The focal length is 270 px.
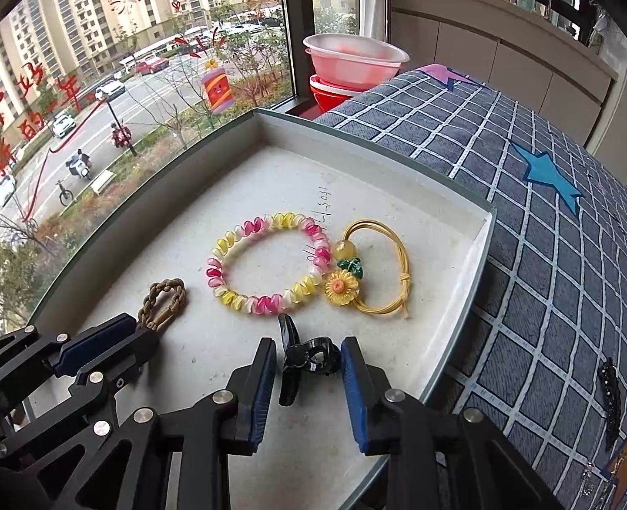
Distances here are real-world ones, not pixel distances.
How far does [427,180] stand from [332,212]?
68mm

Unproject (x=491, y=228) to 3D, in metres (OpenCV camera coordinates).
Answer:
(0.104, -0.018, 0.132)

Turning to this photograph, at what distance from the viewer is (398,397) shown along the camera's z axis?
7.2cm

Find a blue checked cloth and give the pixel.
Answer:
(552, 252)

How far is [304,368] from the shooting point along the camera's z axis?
0.107 m

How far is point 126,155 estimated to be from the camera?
633 mm

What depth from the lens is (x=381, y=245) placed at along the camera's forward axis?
0.528ft

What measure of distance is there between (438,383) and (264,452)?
0.095m

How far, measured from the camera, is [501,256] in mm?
159

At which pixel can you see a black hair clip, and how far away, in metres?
(303, 361), 0.106 metres

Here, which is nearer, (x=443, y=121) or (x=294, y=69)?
(x=443, y=121)

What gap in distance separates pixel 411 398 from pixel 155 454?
80 mm

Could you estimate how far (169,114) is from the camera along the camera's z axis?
68.5 cm

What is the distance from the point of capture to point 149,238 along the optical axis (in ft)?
0.569

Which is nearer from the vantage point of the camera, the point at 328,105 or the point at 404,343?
the point at 404,343

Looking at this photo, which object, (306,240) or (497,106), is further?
(497,106)

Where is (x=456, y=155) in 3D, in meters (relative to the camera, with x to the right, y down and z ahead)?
(0.139, -0.100, 0.223)

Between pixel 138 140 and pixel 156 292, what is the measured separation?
2.525ft

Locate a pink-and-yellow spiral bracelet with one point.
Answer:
(266, 265)

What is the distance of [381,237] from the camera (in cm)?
16.5

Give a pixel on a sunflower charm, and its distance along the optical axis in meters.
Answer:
(342, 287), 0.136 meters
